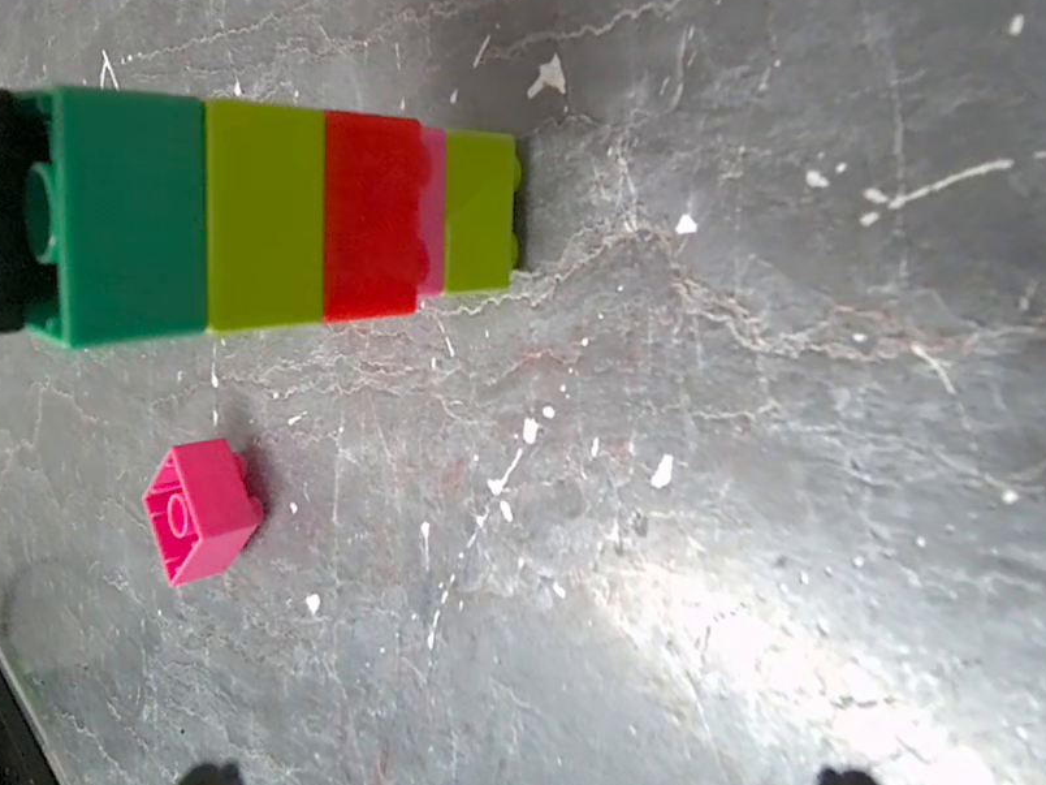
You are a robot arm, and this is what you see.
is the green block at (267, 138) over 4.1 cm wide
no
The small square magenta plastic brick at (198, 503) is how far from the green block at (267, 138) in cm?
17.2 cm
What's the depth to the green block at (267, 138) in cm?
13.4 cm
